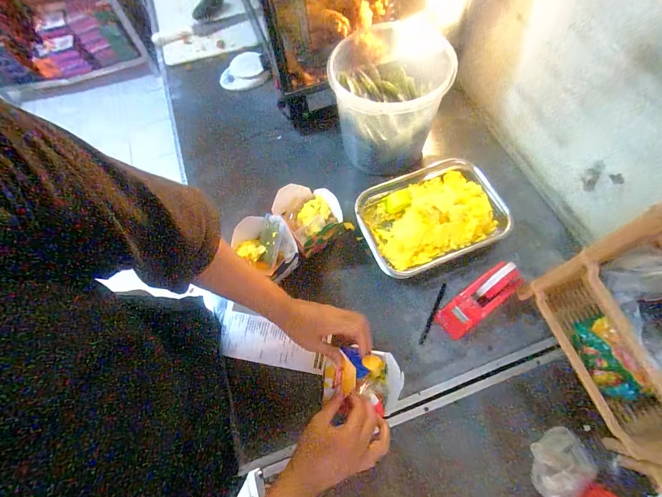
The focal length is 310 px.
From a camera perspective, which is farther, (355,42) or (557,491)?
(355,42)

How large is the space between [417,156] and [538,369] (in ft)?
1.687

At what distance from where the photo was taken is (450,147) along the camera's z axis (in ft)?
2.856

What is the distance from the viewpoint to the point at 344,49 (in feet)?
2.320

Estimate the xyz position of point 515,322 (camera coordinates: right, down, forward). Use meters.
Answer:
(0.353, 0.141, 0.600)

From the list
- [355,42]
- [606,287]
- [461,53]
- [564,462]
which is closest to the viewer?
[606,287]

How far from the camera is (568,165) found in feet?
2.123

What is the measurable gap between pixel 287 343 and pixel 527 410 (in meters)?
0.437

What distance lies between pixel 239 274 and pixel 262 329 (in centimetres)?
14.8

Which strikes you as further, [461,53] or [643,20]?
[461,53]

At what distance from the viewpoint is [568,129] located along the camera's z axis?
2.079ft

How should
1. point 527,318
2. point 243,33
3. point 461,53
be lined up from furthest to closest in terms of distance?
point 243,33
point 461,53
point 527,318

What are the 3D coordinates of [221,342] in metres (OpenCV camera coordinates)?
(-0.200, 0.170, 0.571)

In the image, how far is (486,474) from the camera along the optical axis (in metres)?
0.510

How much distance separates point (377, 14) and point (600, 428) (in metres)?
0.933

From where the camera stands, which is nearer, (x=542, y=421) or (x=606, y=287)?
(x=606, y=287)

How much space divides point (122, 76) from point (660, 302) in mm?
2674

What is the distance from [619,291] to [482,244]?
0.230 m

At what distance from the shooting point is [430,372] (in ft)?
1.930

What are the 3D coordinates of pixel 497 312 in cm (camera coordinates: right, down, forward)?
(32.1, 12.3, 60.5)

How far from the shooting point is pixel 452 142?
2.821 ft

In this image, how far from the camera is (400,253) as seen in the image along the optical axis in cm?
65.8

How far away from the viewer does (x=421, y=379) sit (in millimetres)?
586
